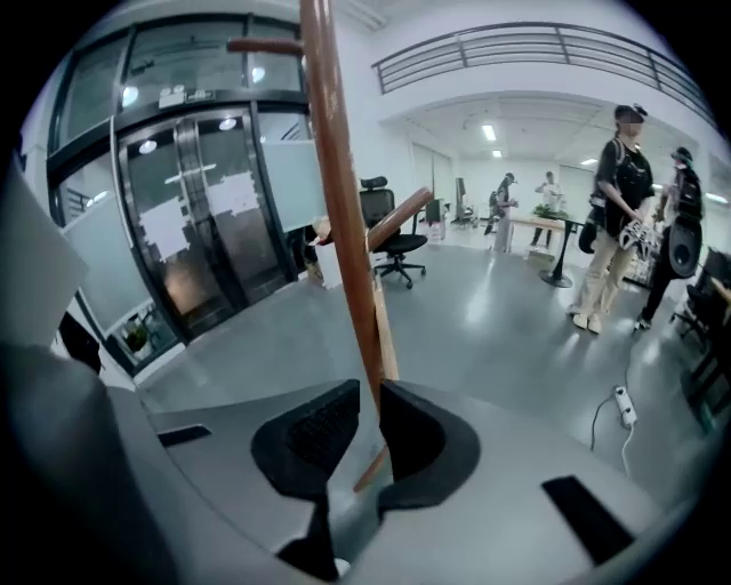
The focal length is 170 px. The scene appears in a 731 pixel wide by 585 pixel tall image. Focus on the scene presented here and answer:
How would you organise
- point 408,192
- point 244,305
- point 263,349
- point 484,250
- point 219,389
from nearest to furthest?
point 219,389, point 263,349, point 244,305, point 484,250, point 408,192

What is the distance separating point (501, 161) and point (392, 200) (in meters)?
6.30

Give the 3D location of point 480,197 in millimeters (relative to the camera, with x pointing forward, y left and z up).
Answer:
(5627, -4333, 3895)

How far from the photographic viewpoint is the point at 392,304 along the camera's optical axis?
5.227 feet

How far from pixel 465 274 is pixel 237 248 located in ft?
9.22

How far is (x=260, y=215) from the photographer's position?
187.1cm

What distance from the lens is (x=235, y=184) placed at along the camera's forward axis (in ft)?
4.98

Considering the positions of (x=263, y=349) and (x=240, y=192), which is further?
(x=240, y=192)

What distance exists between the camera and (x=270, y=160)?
1.72 m

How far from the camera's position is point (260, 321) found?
65.09 inches

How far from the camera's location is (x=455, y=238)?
13.881ft

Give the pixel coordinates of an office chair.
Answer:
(396,238)

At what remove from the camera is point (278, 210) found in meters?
2.04

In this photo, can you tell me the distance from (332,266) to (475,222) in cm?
641.3

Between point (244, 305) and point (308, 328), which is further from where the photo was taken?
point (244, 305)

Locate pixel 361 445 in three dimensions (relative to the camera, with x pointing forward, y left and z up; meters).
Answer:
(0.634, 0.042, -0.676)

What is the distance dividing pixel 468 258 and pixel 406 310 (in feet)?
5.49

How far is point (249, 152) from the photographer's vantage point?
1.48 meters
